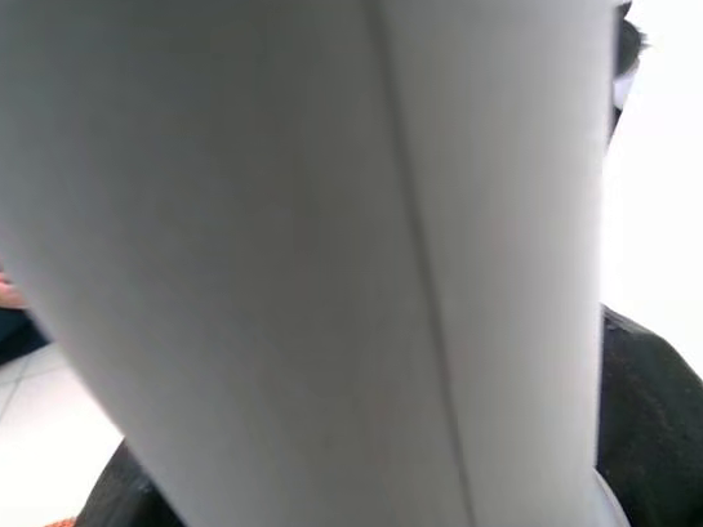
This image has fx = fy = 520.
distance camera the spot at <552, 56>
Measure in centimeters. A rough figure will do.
5 centimeters.

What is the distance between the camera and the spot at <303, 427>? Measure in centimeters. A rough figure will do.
6 centimeters.

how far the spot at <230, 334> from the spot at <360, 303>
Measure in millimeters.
13 millimeters.

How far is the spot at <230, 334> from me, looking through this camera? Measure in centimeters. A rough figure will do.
5 centimeters.

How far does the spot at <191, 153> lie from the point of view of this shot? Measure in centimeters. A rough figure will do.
5 centimeters.

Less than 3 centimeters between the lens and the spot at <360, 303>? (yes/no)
No.

